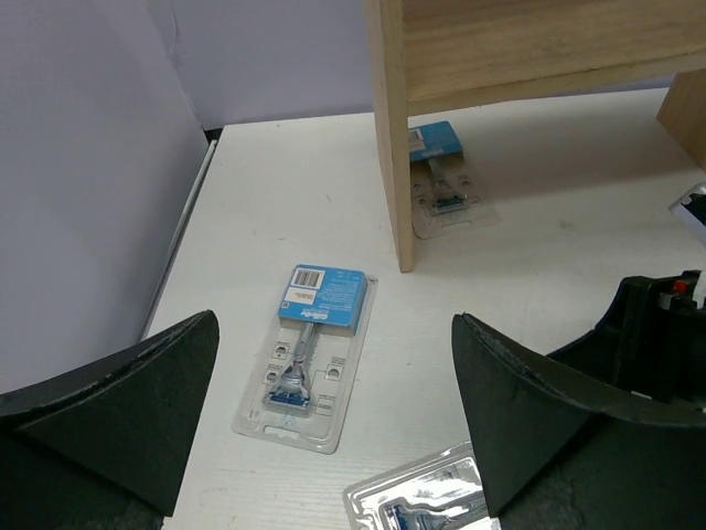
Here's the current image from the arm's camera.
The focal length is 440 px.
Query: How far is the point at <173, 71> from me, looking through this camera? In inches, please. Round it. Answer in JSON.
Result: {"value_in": 25}
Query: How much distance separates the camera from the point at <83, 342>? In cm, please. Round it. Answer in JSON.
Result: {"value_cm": 45}
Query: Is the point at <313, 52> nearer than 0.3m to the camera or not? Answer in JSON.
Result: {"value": false}
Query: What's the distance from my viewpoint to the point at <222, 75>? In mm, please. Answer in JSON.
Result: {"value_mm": 651}
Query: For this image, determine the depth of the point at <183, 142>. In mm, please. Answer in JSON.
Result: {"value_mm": 666}
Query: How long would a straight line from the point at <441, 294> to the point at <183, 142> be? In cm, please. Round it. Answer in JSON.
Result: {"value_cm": 46}
